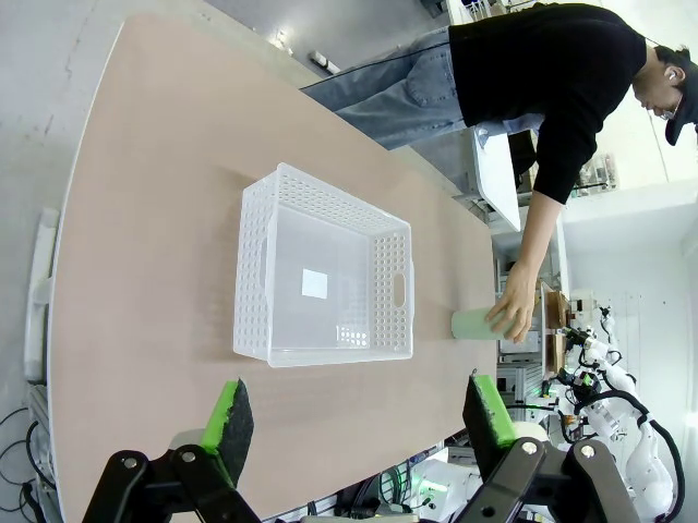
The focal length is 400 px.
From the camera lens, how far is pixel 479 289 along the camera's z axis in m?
1.071

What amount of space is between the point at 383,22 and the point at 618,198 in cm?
281.9

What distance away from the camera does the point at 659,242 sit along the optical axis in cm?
351.0

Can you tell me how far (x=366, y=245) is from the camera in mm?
650

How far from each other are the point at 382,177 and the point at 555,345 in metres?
1.968

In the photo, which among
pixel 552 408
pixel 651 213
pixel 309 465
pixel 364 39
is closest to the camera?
pixel 309 465

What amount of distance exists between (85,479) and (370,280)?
496mm

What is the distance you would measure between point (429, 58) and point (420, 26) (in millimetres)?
2941

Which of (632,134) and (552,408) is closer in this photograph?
(552,408)

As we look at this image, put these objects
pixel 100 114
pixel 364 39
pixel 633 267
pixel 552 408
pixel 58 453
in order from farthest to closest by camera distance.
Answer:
1. pixel 633 267
2. pixel 364 39
3. pixel 552 408
4. pixel 100 114
5. pixel 58 453

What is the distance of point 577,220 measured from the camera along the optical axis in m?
3.571

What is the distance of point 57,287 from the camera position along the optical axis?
10.84 inches

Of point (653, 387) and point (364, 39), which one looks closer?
point (364, 39)

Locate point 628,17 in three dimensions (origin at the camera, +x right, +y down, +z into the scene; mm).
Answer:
(3365, -2994, 3156)

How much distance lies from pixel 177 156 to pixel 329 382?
0.360 metres

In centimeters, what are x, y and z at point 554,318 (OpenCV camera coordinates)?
(130.1, 32.5, 224.8)

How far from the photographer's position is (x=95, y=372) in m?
0.295

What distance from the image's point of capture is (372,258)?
2.113 feet

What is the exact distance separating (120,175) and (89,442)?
0.831ft

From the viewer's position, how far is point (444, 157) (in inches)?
114.86

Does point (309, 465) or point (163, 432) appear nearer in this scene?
point (163, 432)

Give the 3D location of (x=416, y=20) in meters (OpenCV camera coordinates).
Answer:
(0.642, -2.346, 3.204)

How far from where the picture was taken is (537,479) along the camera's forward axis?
8.2cm
